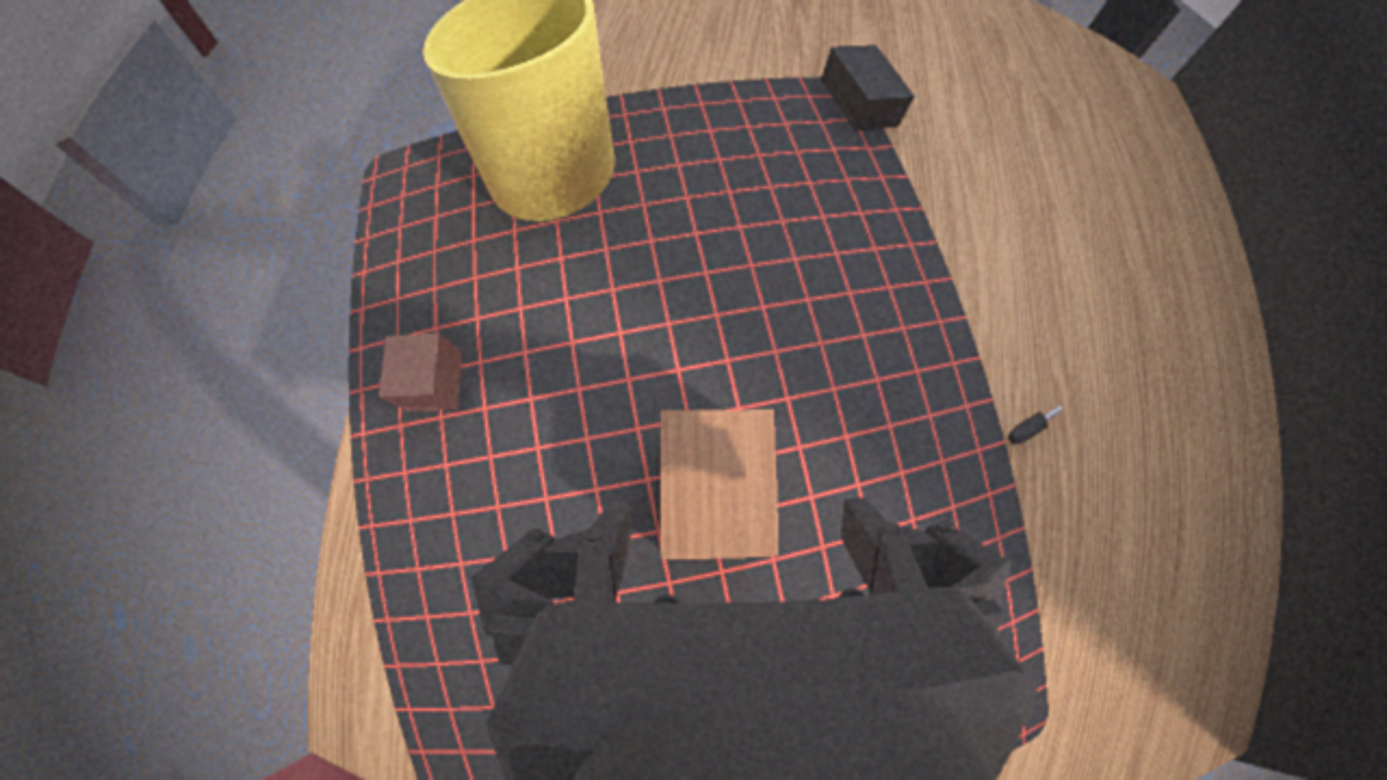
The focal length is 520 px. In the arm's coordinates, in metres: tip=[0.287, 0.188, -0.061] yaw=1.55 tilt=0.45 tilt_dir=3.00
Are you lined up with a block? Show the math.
Block: at (718, 484)
Going straight down, the gripper lands at: (727, 522)
Error right in the picture ~ -0.003 m
Error up in the picture ~ 0.014 m
Picture right, in the arm's axes = (cos(yaw), sin(yaw)) = (cos(1.55), sin(1.55)) = (0.021, 1.000)
Picture up, in the arm's axes = (-sin(yaw), cos(yaw)) = (-1.000, 0.021)
Move = error right * picture right + error up * picture up = -0.003 * (0.021, 1.000) + 0.014 * (-1.000, 0.021) = (-0.014, -0.003) m
Goal = tip + move = (0.287, 0.188) + (-0.014, -0.003) = (0.273, 0.185) m
Length of the move = sqrt((-0.014)**2 + (-0.003)**2) = 0.014 m
Lined up (within 0.02 m)? 0.014 < 0.02, so yes
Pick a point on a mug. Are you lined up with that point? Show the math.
Mug: at (529, 105)
Going straight down, the gripper lands at: (727, 522)
Error right in the picture ~ -0.079 m
Error up in the picture ~ 0.156 m
Picture right, in the arm's axes = (cos(yaw), sin(yaw)) = (cos(1.55), sin(1.55)) = (0.021, 1.000)
Picture up, in the arm's axes = (-sin(yaw), cos(yaw)) = (-1.000, 0.021)
Move = error right * picture right + error up * picture up = -0.079 * (0.021, 1.000) + 0.156 * (-1.000, 0.021) = (-0.158, -0.076) m
Goal = tip + move = (0.287, 0.188) + (-0.158, -0.076) = (0.129, 0.112) m
Length of the move = sqrt((-0.158)**2 + (-0.076)**2) = 0.175 m
Lined up (within 0.02 m)? 0.175 >= 0.02, so no
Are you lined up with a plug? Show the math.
Plug: at (1032, 425)
Going straight down, the gripper lands at: (727, 522)
Error right in the picture ~ 0.168 m
Error up in the picture ~ 0.040 m
Picture right, in the arm's axes = (cos(yaw), sin(yaw)) = (cos(1.55), sin(1.55)) = (0.021, 1.000)
Picture up, in the arm's axes = (-sin(yaw), cos(yaw)) = (-1.000, 0.021)
Move = error right * picture right + error up * picture up = 0.168 * (0.021, 1.000) + 0.040 * (-1.000, 0.021) = (-0.036, 0.169) m
Goal = tip + move = (0.287, 0.188) + (-0.036, 0.169) = (0.251, 0.357) m
Length of the move = sqrt((-0.036)**2 + 0.169**2) = 0.173 m
Lined up (within 0.02 m)? 0.173 >= 0.02, so no
